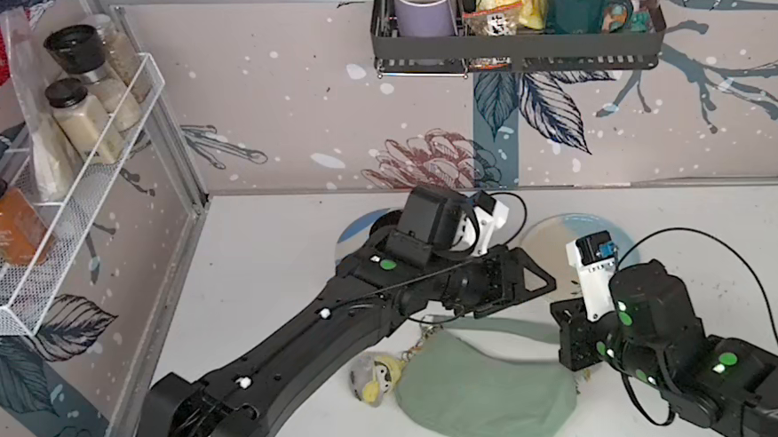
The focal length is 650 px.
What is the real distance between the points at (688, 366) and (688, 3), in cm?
66.0
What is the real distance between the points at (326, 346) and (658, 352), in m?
0.299
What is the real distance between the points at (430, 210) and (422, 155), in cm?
59.1
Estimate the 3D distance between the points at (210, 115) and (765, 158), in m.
1.042
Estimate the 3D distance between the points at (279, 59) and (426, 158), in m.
0.320
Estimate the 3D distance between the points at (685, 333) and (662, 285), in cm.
5.3
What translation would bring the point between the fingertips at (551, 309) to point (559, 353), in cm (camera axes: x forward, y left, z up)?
-7.9, 0.1, -4.2
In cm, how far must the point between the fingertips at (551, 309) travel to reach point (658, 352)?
22.2
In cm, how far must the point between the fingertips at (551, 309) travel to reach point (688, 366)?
22.4
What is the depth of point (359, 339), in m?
0.584
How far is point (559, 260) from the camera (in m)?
1.125
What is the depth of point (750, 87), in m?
1.151
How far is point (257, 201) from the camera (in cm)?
124.8
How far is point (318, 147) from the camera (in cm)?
122.0
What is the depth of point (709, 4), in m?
1.024
